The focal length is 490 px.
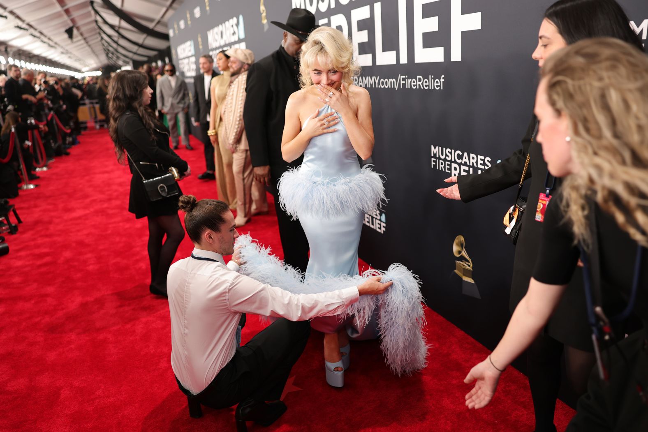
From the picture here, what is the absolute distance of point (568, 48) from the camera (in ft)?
3.15

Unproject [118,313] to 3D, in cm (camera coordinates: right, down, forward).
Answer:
(-154, 73, 368)

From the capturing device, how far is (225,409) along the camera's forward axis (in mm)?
2533

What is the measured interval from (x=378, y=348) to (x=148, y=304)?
1.88 meters

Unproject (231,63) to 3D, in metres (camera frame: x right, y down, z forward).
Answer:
(-0.95, -1.56, 5.03)

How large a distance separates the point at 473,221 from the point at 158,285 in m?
2.46

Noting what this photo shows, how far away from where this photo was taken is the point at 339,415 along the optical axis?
2430mm

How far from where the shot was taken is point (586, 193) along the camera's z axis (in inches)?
39.4

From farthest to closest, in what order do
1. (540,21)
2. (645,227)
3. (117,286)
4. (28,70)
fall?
(28,70), (117,286), (540,21), (645,227)

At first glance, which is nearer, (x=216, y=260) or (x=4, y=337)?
(x=216, y=260)

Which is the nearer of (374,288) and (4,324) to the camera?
(374,288)

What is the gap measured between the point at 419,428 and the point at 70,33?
84.6 ft

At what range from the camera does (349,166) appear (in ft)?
8.38

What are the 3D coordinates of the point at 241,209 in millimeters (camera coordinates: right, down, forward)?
(-914, -73, 5480)

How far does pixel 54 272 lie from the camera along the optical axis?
4.57 metres

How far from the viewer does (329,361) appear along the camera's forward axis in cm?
262

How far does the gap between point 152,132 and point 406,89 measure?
68.9 inches

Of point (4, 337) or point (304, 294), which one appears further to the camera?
point (4, 337)

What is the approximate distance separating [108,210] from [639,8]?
20.6 feet

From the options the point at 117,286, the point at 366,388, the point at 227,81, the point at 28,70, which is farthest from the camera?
the point at 28,70

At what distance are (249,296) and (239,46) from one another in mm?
5497

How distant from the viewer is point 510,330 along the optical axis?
1.26 meters

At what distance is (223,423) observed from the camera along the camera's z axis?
7.94 ft
